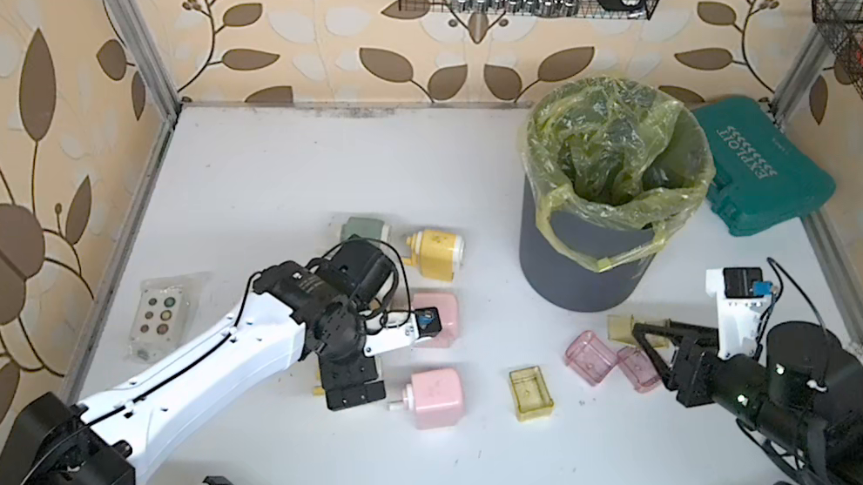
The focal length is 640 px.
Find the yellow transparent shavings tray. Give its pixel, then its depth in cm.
(534, 400), 87.5 cm
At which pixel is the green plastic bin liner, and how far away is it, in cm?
(612, 165), 90.5 cm
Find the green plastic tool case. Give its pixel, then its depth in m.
(765, 177), 1.056 m
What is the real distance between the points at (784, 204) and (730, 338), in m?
0.501
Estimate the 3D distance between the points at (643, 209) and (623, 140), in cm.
12.7
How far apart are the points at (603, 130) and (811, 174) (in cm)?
46.5
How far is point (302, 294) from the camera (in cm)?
58.7
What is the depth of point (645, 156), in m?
0.831
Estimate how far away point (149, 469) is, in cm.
44.3
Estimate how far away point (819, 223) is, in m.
1.113
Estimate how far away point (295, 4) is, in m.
1.089
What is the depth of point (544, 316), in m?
0.956
